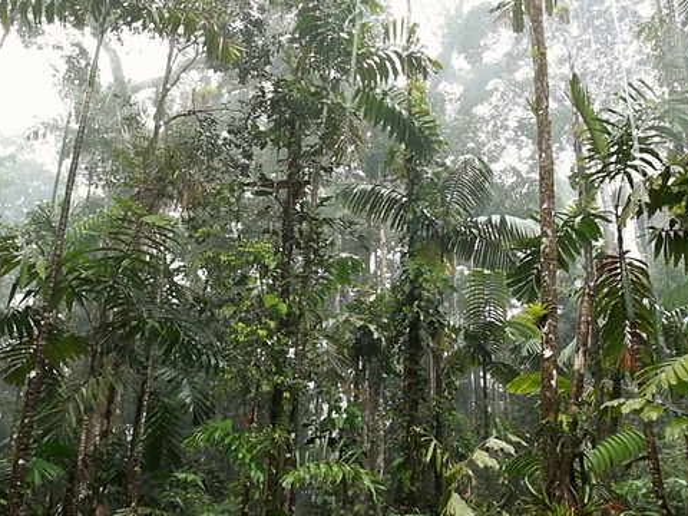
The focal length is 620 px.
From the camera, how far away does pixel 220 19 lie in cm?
597

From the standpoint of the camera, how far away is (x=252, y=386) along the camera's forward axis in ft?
15.7

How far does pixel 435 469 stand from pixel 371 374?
8.08 ft

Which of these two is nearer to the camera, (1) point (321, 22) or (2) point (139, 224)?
(2) point (139, 224)

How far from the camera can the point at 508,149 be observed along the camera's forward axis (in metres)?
16.1

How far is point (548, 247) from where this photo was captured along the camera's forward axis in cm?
387

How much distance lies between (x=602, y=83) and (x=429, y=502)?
1584cm

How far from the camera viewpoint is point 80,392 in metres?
4.57

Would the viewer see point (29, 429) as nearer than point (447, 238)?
Yes

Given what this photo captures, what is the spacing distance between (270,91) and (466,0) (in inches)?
654

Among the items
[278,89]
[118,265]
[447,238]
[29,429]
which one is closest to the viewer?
[29,429]

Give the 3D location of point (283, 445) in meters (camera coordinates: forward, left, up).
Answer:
(4.43, 0.43, -1.32)

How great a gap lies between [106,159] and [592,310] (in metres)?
10.2

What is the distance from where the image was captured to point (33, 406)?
143 inches

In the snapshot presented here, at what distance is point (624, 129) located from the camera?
3.60 metres

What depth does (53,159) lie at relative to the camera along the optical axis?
21.8 metres

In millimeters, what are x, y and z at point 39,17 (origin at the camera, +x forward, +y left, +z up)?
(4932, 2326, 1841)

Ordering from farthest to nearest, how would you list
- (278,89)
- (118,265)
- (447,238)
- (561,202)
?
(561,202) → (447,238) → (278,89) → (118,265)

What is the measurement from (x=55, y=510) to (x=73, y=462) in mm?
981

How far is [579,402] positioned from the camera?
3570mm

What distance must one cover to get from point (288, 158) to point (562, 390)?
2.91 metres

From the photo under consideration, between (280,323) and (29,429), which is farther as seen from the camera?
(280,323)

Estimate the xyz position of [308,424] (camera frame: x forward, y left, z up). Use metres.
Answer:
(4.76, 0.26, -1.27)
